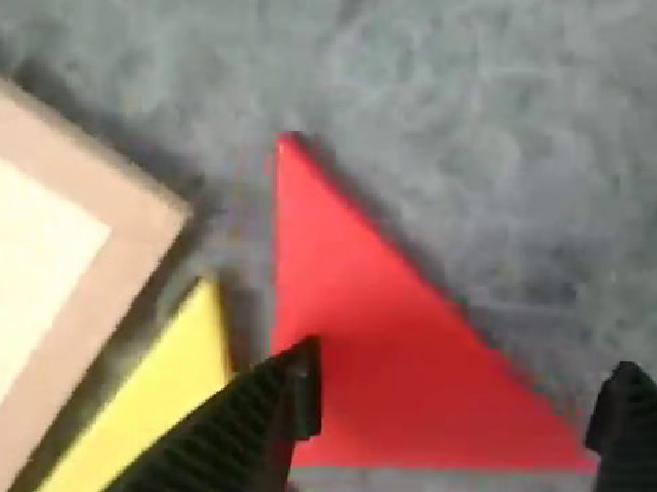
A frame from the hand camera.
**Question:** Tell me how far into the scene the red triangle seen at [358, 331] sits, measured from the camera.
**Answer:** 12.5 cm

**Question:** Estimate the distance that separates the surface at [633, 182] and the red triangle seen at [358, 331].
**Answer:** 6.2 cm

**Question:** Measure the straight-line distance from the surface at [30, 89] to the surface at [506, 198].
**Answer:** 9.1 cm

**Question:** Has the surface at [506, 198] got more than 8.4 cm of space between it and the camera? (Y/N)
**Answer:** Y

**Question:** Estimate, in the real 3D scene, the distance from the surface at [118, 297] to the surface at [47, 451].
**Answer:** 4.4 cm

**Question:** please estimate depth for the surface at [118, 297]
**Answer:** 11.6 cm

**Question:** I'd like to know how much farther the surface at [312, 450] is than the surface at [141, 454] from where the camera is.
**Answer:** 3.7 cm

